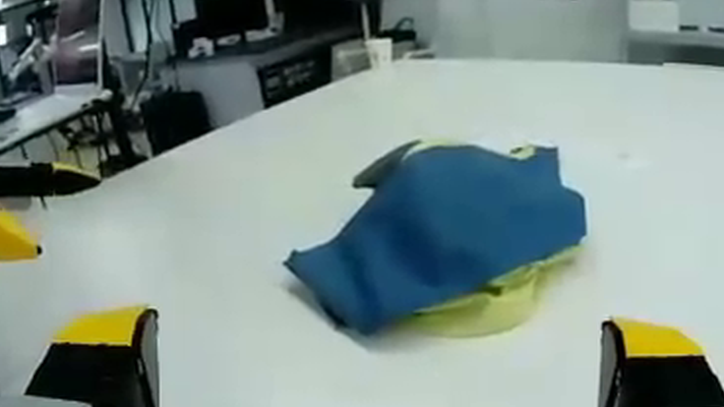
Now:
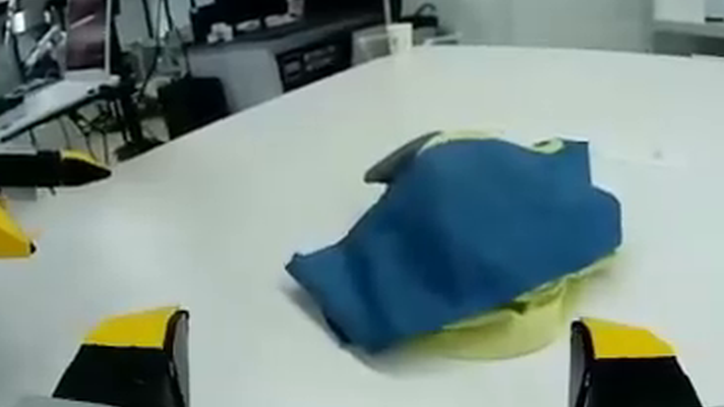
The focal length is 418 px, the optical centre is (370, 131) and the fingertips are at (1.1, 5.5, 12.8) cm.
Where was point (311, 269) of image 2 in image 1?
[307, 264]
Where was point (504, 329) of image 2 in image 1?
[481, 310]
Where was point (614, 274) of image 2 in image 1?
[581, 262]
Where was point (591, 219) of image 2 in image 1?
[559, 214]
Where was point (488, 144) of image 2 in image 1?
[466, 151]
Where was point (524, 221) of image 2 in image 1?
[497, 216]
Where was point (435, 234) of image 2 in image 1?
[419, 231]
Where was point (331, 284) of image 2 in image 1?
[326, 276]
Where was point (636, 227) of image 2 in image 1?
[600, 220]
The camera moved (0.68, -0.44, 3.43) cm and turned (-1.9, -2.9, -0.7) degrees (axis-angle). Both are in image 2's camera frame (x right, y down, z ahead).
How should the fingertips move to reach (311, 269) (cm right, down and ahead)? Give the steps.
In image 1: (307, 264)
Lens distortion: small
Corrected for the turn = (307, 264) rotated by (1.9, 2.9, 0.7) degrees = (327, 247)
Shift in y = 247 - 269 = -22 px
Pixels from centre = 247 - 131 = 116 px
Depth = (focal length · move down - pixels from centre · move ahead) / shift = (418 · (-0.44) - 116 · 3.43) / (-22) = (-183.92 - 397.88) / (-22) = -581.8 / (-22) = 26.4 cm
Right of the camera ≈ -3.9 cm
Down from the camera ≈ 9.2 cm
Offset = (right, down, depth) - fingertips = (-3.9, 9.2, 26.4) - (1.1, 5.5, 12.8) = (-5.0, 3.7, 13.6) cm
Between the fingers? no
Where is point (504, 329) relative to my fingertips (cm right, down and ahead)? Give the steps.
In image 1: (481, 310)
Lens distortion: too large to triangulate
Estimated depth ≈ 21.1 cm
Right of the camera ≈ 7.7 cm
Down from the camera ≈ 11.3 cm
Offset = (right, down, depth) - fingertips = (7.7, 11.3, 21.1) - (1.1, 5.5, 12.8) = (6.6, 5.8, 8.3) cm
Between the fingers? no
